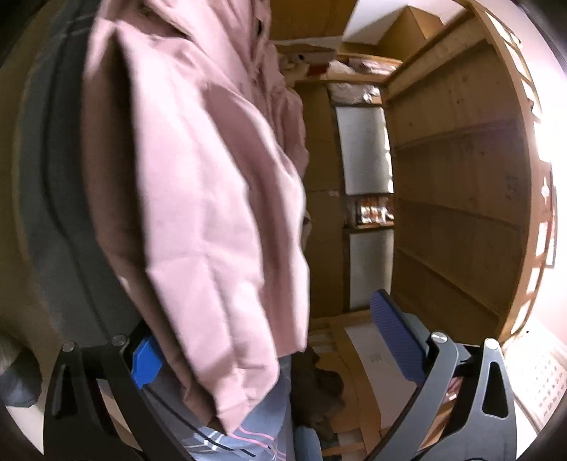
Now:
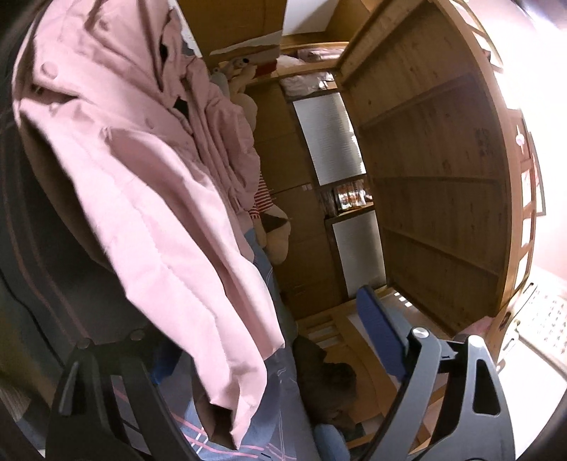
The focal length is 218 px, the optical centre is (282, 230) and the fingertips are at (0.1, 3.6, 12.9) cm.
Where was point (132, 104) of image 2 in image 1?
[232, 64]
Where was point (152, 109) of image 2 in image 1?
[243, 77]
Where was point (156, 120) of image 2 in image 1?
[246, 89]
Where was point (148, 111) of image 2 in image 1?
[241, 77]
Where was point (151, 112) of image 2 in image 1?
[243, 79]
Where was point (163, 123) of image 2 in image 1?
[249, 95]
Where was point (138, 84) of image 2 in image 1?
[237, 47]
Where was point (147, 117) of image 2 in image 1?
[241, 83]
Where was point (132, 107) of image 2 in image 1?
[231, 68]
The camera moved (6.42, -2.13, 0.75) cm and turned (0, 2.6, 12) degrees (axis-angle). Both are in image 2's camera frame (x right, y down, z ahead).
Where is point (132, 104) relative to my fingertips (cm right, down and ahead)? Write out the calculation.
Same point in image 1: (232, 64)
Lens distortion: too large to triangulate
Estimated depth ≈ 15.6 cm
Right of the camera ≈ -15.6 cm
Down from the camera ≈ -13.0 cm
Offset = (right, down, depth) - fingertips = (-15.6, -13.0, 15.6) - (0.1, 3.6, 12.9) = (-15.7, -16.6, 2.7) cm
Between the fingers? no
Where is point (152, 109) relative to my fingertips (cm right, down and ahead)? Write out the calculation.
Same point in image 1: (243, 77)
Lens distortion: too large to triangulate
Estimated depth ≈ 20.3 cm
Right of the camera ≈ -16.1 cm
Down from the camera ≈ -14.8 cm
Offset = (right, down, depth) - fingertips = (-16.1, -14.8, 20.3) - (0.1, 3.6, 12.9) = (-16.2, -18.4, 7.4) cm
Between the fingers? no
